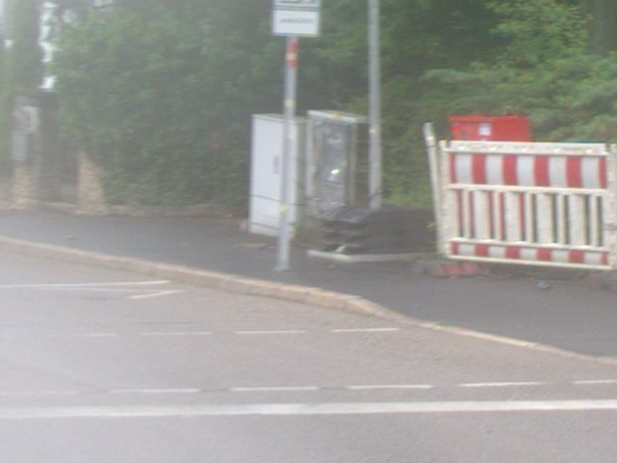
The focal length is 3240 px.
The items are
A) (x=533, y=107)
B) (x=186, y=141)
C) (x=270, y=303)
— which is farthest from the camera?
(x=186, y=141)

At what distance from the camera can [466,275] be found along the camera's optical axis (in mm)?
26655

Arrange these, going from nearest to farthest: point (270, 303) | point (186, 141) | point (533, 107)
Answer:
point (270, 303) < point (533, 107) < point (186, 141)

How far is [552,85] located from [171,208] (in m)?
9.83

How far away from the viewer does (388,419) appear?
655 inches

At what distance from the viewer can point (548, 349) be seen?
2140 cm

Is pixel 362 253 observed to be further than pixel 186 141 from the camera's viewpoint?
No

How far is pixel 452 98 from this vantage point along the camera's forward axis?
1212 inches

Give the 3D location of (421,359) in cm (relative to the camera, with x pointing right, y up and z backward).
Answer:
(73, -81, -2069)

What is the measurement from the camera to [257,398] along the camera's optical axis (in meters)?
17.7

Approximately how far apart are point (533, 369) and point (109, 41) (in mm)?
17429

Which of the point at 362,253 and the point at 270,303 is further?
the point at 362,253

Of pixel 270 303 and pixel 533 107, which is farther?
pixel 533 107

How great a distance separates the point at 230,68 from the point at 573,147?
1061 cm

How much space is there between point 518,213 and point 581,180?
1.03 metres

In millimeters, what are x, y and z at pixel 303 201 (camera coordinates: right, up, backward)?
(-45, 294, -32616)

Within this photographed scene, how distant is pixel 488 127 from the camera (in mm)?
27629

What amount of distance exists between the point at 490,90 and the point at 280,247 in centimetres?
249

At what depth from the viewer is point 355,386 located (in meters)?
18.6

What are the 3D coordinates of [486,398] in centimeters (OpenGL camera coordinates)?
(99, -93, -1814)

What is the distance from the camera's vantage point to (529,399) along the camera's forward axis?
18.0 metres

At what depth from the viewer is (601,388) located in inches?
732

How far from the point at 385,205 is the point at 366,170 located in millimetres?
428
